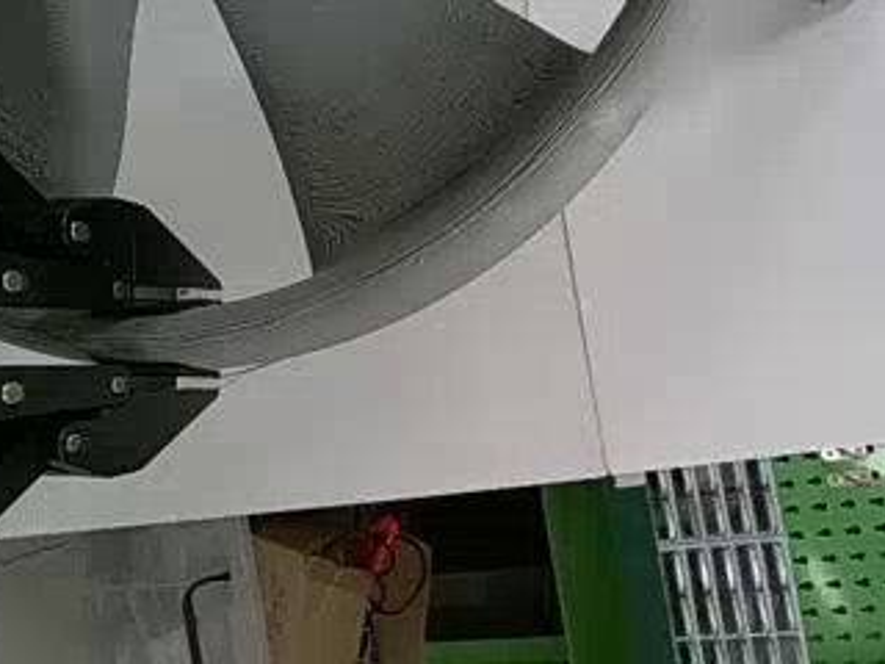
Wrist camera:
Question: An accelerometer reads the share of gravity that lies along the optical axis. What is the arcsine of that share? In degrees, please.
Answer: 74 deg

